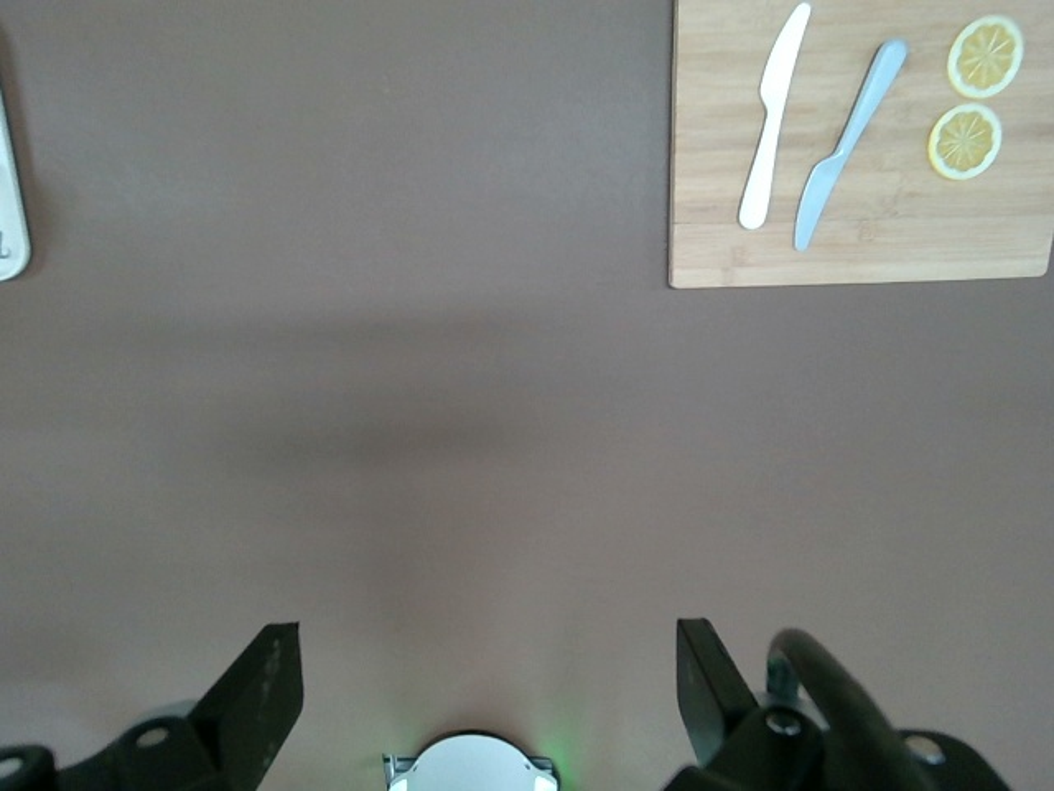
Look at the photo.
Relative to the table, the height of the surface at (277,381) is 0.0 centimeters.
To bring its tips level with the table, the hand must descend 43.6 centimeters.
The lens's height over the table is 57.8 centimeters.
